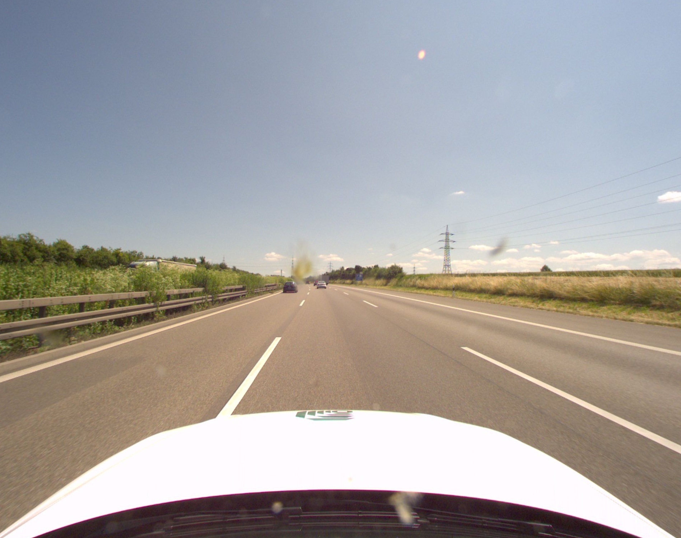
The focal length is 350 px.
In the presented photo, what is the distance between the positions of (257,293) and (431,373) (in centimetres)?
2937

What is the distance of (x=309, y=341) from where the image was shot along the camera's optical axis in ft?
28.5

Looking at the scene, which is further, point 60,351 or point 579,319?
point 579,319

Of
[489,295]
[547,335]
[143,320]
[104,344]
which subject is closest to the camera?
[104,344]

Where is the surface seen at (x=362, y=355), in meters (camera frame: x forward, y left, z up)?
(6.94, -0.40, -1.70)

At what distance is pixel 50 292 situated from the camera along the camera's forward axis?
9.33 m

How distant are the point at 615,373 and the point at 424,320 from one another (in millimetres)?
7408

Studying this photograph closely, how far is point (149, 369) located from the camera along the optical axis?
5735 millimetres

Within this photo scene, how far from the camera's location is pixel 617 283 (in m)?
18.0

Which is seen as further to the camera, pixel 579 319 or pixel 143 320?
pixel 579 319

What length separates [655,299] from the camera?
51.3ft

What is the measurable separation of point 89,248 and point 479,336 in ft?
179

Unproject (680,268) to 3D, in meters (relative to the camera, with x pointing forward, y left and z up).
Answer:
(24.87, -22.63, 0.00)

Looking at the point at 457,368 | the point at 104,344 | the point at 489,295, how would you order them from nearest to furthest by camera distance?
the point at 457,368
the point at 104,344
the point at 489,295

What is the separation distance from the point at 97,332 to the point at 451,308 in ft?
50.7

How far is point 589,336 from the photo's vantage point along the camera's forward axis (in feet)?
30.7

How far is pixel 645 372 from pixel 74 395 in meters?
8.49

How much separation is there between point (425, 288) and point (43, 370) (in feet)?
143

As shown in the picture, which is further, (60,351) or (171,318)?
(171,318)

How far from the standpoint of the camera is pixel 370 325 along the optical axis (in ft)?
38.0

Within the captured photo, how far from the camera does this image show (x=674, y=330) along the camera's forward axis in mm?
10453

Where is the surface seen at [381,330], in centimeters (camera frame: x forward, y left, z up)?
(1051, -118, -182)

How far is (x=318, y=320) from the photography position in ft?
43.4
